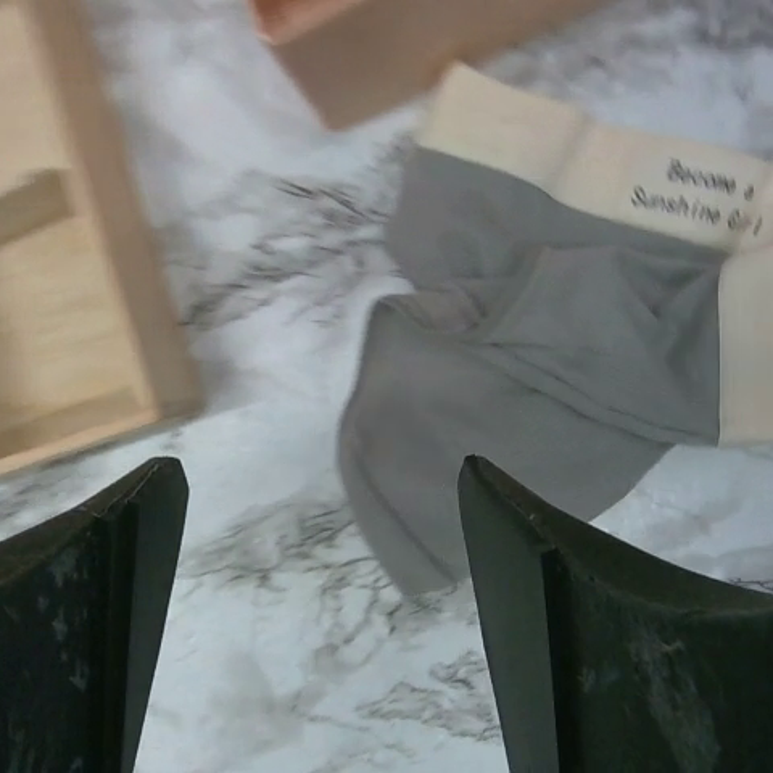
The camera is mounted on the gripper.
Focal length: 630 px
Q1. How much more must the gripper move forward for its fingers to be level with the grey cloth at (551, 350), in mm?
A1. 86 mm

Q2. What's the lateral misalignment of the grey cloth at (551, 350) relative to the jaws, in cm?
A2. right: 8.5 cm

